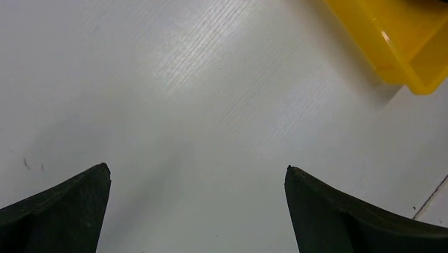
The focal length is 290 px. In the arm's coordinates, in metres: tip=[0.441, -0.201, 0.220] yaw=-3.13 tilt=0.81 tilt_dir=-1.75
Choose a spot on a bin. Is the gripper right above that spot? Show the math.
Bin: pixel (373, 16)
Where the gripper would land: (172, 138)
Error right in the image ≈ 0.228 m
Error up in the image ≈ 0.138 m
Image right, in the arm's axes = (cos(yaw), sin(yaw)) = (cos(-3.13), sin(-3.13)) = (-1.000, -0.012)
Image up, in the arm's axes = (-sin(yaw), cos(yaw)) = (0.012, -1.000)
Move = error right · image right + error up · image up = 0.228 · (-1.000, -0.012) + 0.138 · (0.012, -1.000) = (-0.226, -0.141) m
New position = tip + move = (0.441, -0.201) + (-0.226, -0.141) = (0.215, -0.342) m
Length of the move = √((-0.226)² + (-0.141)²) = 0.266 m
Lined up (within 0.02 m)? 0.266 ≥ 0.02, so no
